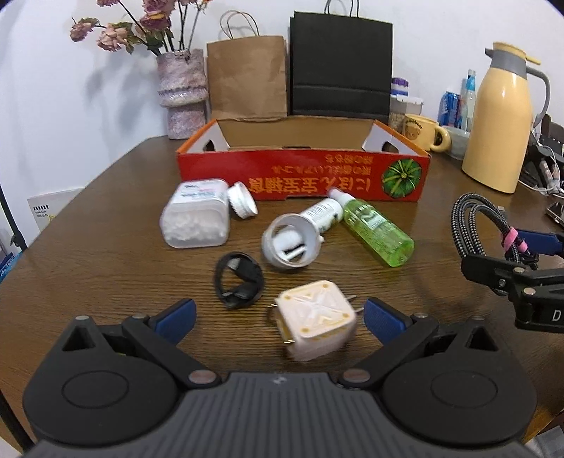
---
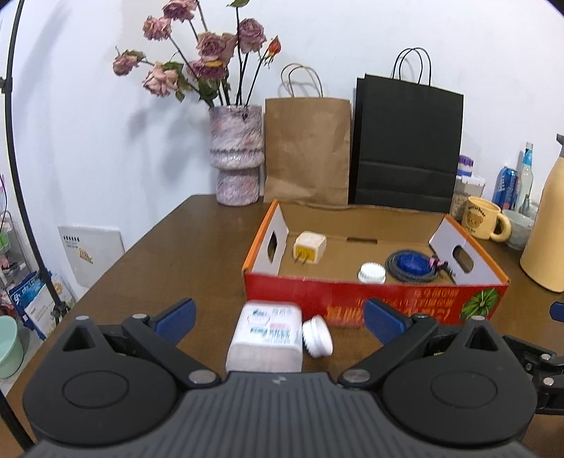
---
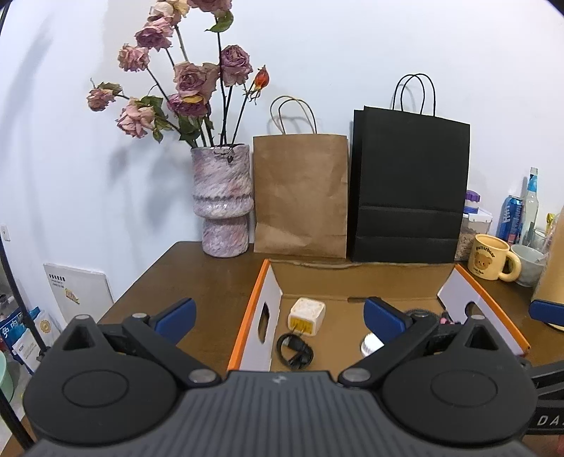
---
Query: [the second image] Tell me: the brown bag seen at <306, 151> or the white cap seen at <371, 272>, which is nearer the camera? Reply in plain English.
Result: Should be the white cap.
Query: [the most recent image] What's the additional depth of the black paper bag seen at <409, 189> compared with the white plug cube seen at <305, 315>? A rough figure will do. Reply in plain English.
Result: Roughly 0.15 meters.
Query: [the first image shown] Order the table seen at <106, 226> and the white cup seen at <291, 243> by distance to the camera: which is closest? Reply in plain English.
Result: The white cup is nearer.
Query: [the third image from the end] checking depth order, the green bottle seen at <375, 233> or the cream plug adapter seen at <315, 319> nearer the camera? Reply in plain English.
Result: Should be the cream plug adapter.
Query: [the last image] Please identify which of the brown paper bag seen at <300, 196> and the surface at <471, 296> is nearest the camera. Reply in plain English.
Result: The surface at <471, 296> is nearer.
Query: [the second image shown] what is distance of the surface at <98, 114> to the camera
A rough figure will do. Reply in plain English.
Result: 0.66 meters or so.
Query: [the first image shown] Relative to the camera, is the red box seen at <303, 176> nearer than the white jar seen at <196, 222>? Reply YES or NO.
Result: NO
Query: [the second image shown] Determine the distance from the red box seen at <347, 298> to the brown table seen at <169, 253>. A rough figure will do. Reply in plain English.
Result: approx 0.31 meters
